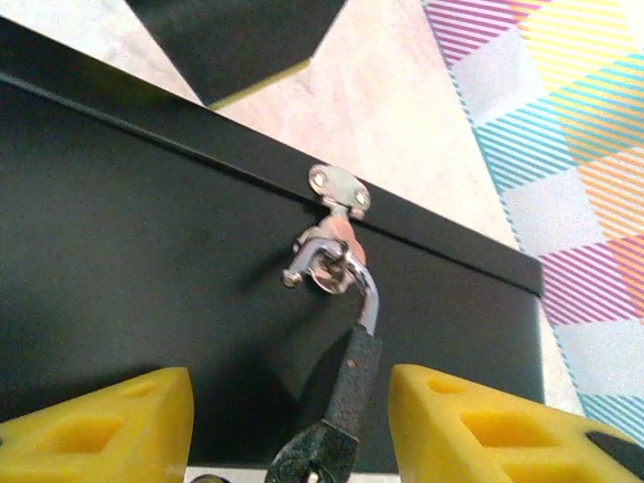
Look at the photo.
sideways offset the little silver hasp at (337, 190) vs gripper
Tell me briefly. -> Looks like 1.6 cm to the right.
how far till the fingertips are even with the little silver hasp at (337, 190)
Tell me briefly. -> 5.9 cm.
